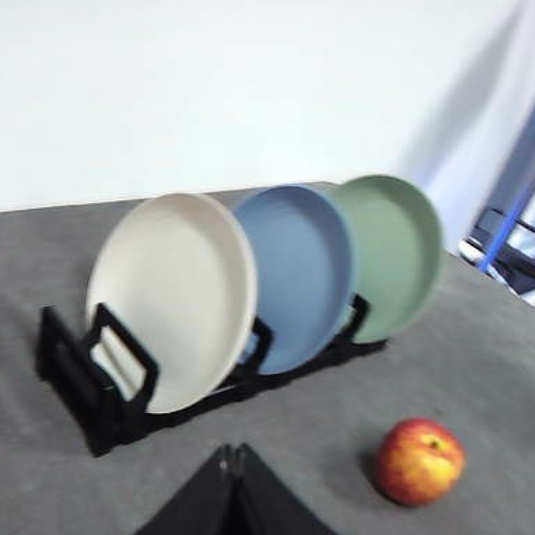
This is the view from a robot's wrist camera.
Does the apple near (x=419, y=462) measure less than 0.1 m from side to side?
yes

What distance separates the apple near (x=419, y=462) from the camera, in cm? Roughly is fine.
Roughly 55 cm.

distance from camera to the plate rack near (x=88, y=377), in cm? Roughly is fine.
53 cm, roughly.

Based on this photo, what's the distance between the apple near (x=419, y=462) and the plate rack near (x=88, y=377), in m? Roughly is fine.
About 0.29 m, straight-line.

